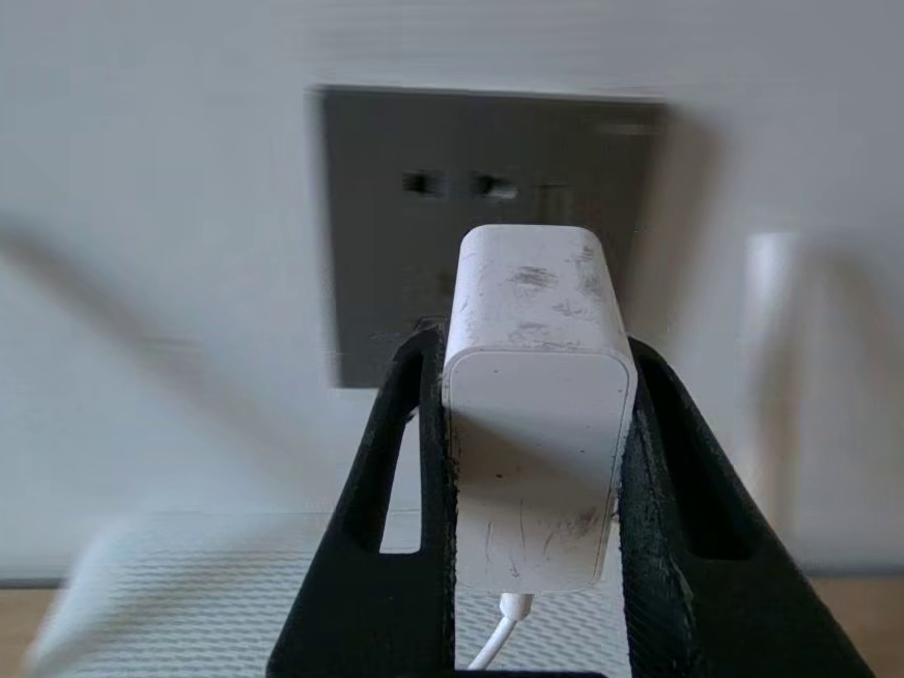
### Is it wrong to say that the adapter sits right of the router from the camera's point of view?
no

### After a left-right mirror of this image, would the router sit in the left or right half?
right

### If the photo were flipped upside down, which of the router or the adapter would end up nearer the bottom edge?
the adapter

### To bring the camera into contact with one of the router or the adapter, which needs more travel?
the router

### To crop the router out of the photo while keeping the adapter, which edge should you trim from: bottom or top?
bottom

